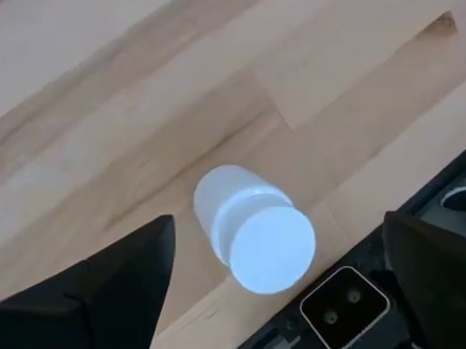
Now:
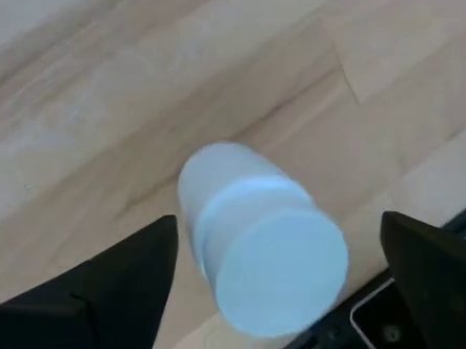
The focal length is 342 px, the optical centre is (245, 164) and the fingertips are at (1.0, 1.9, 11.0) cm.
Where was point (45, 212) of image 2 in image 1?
[45, 231]
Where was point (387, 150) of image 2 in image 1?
[320, 167]
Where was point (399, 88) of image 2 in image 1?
[324, 118]
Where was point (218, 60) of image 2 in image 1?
[173, 107]
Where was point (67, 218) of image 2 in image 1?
[63, 234]
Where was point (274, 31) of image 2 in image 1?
[215, 82]
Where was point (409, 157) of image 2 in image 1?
[341, 171]
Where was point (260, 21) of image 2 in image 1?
[203, 76]
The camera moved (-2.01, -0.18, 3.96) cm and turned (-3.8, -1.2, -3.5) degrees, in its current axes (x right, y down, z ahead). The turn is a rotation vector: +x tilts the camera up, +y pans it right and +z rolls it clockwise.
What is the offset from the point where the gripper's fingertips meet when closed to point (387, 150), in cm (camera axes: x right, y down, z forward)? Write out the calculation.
Match in image 1: (320, 167)
Lens distortion: small
Without the rotation = (320, 167) rotated by (3.8, 1.2, 3.5) degrees = (328, 149)
Parallax in x = 328 - 387 = -59 px
Pixels from centre = 328 - 245 = 83 px
Depth = (focal length * move right - pixels from centre * move ahead) / parallax = (342 * (-2.01) - 83 * 3.96) / (-59) = (-687.42 - 328.68) / (-59) = -1016.1 / (-59) = 17.2 cm
Right of the camera = (x - centre x) * depth / focal length = (387 - 245) * 17.2 / 342 = 7.1 cm
Down from the camera = (y - centre y) * depth / focal length = (150 - 164) * 17.2 / 342 = -0.7 cm
From the fingertips = (right, down, depth) - fingertips = (7.1, -0.7, 17.2) - (1.0, 1.9, 11.0) = (6.1, -2.6, 6.2) cm
Would the fingertips close on that exact spot? no
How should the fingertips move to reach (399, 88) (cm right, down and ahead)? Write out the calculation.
Match in image 1: (324, 118)
Lens distortion: small
Without the rotation = (324, 118) rotated by (3.8, 1.2, 3.5) degrees = (336, 100)
Parallax in x = 336 - 399 = -63 px
Pixels from centre = 336 - 245 = 91 px
Depth = (focal length * move right - pixels from centre * move ahead) / parallax = (342 * (-2.01) - 91 * 3.96) / (-63) = (-687.42 - 360.36) / (-63) = -1047.78 / (-63) = 16.6 cm
Right of the camera = (x - centre x) * depth / focal length = (399 - 245) * 16.6 / 342 = 7.5 cm
Down from the camera = (y - centre y) * depth / focal length = (88 - 164) * 16.6 / 342 = -3.7 cm
From the fingertips = (right, down, depth) - fingertips = (7.5, -3.7, 16.6) - (1.0, 1.9, 11.0) = (6.5, -5.6, 5.6) cm
Would the fingertips close on that exact spot? no
